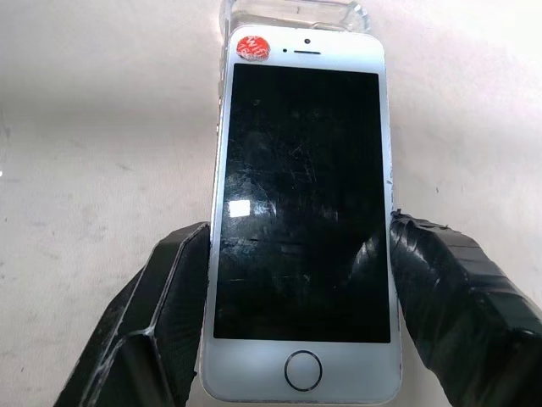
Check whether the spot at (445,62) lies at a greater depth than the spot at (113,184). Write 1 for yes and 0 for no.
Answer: 1
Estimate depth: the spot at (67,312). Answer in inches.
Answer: 3.8 inches.
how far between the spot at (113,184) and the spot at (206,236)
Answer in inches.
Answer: 1.6 inches.
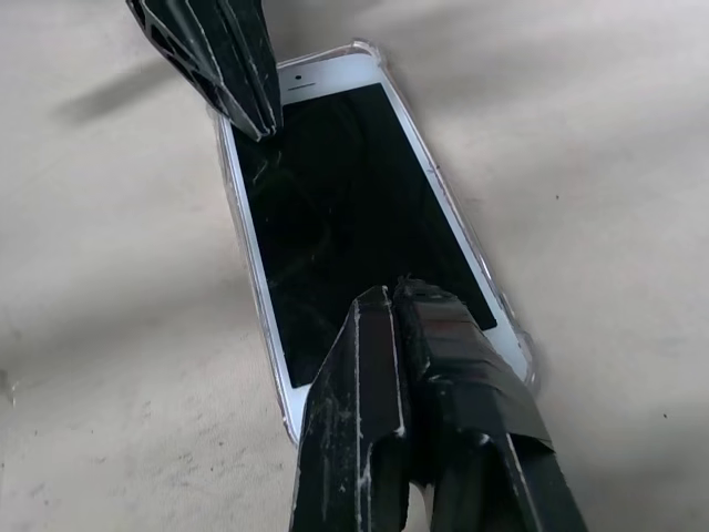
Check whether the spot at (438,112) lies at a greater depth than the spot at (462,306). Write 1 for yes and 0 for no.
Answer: 1
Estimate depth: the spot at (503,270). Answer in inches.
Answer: 4.3 inches.
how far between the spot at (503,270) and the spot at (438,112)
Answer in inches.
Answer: 2.0 inches.
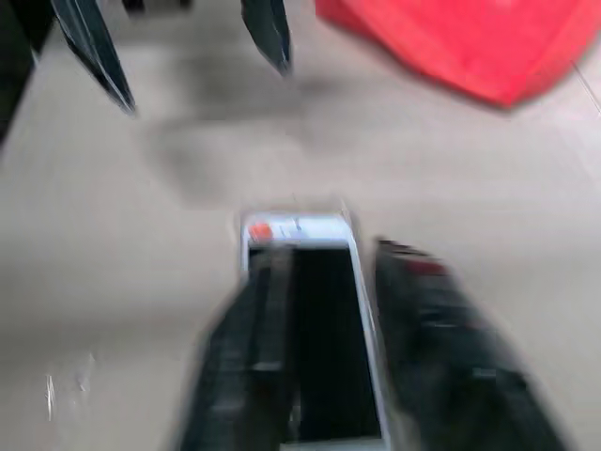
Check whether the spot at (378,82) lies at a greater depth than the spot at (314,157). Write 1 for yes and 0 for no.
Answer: 1
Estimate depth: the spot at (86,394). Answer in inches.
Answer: 5.9 inches.
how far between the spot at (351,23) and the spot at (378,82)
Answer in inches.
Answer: 1.7 inches.
